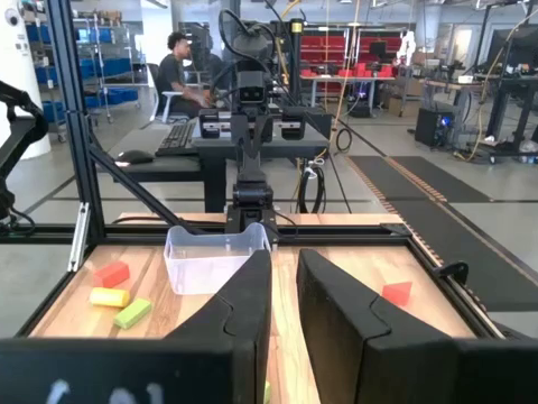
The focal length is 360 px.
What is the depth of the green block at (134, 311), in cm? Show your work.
Actual size ≈ 6.2 cm
Opposite edges: (118, 325), (148, 301)
Apparent size = √((148 − 118)² + (325 − 301)²) = 38 px
Depth = focal length × actual size / apparent size = 360 × 6.2 / 38 = 58.7 cm
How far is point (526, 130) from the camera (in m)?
4.300
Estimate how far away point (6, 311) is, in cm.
177.5
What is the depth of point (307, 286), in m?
0.089
